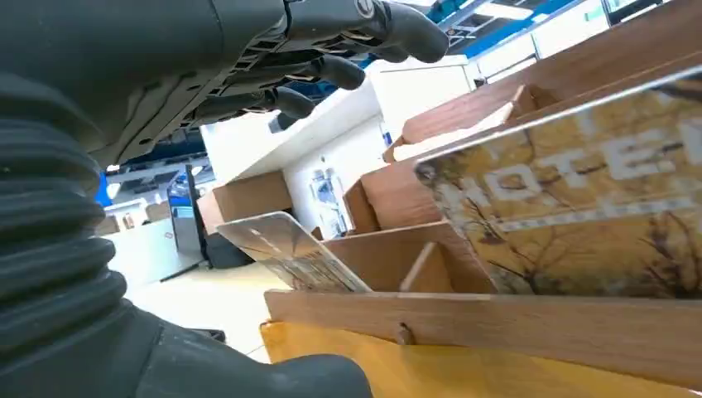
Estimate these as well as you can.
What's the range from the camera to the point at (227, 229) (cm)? 14.0 centimeters
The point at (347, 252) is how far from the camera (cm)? 16.8 centimeters
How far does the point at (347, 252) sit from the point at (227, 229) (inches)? 2.2 inches
